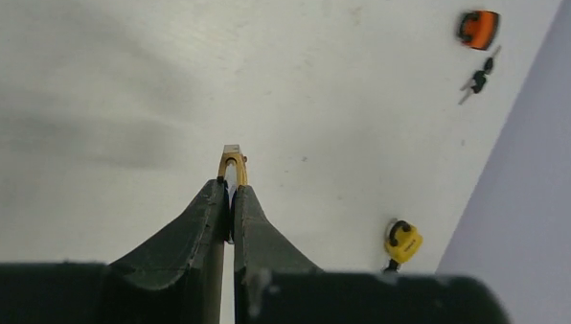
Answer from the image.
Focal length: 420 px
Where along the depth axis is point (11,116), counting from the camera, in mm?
179
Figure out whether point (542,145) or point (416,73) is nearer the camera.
point (416,73)
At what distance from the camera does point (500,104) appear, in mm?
740
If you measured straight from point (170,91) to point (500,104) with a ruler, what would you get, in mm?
665
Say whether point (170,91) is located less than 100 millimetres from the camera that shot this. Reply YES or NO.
NO
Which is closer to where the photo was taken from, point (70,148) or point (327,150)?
point (70,148)
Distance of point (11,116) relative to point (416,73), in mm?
399
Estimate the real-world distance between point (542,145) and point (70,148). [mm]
843
